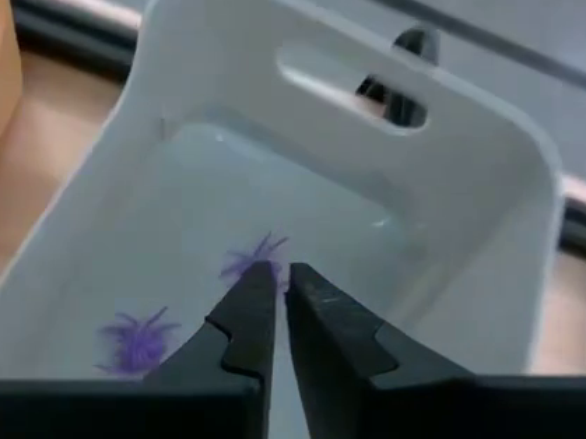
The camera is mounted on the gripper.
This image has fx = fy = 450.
[INFO] more distant: the grey bin at 473,243 or point 280,241: Point 280,241
[INFO] viewer distance to point 494,330: 14 cm
[INFO] range to point 118,358: 17 cm
